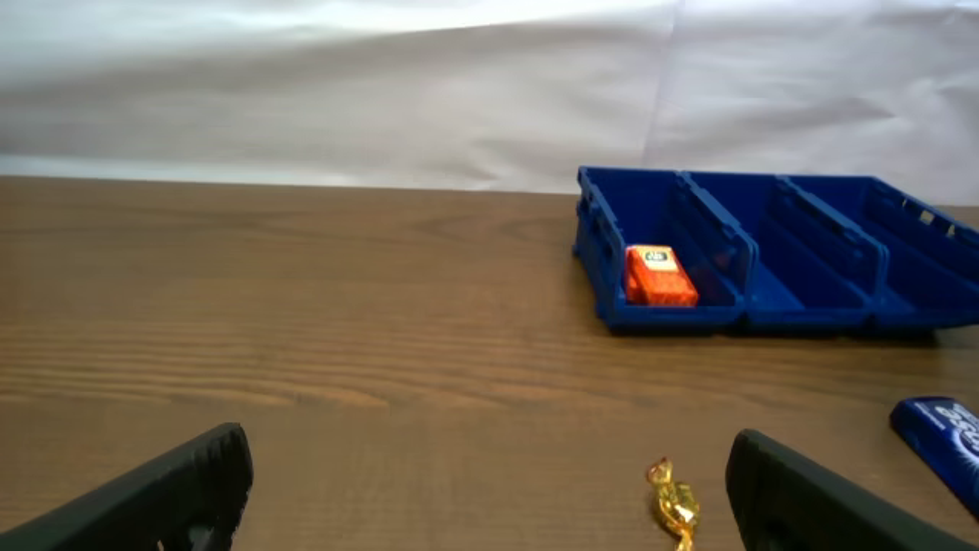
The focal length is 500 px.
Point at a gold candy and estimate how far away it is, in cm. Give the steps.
Position in the image: (672, 502)
Edges: (658, 512), (693, 497)
Size in pixels = sqrt((693 - 658)^2 + (512 - 497)^2) = 38 px
Actual size: about 2.1 cm
Depth = focal length * actual size / size in pixels = 500 * 2.1 / 38 = 27.6 cm
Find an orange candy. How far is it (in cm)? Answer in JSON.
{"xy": [660, 276], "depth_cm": 37.9}
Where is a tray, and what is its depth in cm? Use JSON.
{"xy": [796, 251], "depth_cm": 43.9}
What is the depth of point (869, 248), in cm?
36.3
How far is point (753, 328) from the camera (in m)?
0.380
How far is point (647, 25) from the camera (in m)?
0.502
